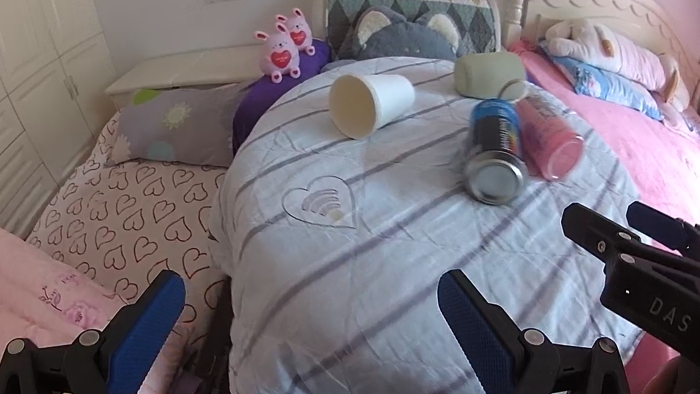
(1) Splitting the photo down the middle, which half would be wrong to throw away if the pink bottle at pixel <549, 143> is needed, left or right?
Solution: right
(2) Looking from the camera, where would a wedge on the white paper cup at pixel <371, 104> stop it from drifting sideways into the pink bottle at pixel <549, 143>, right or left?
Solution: right
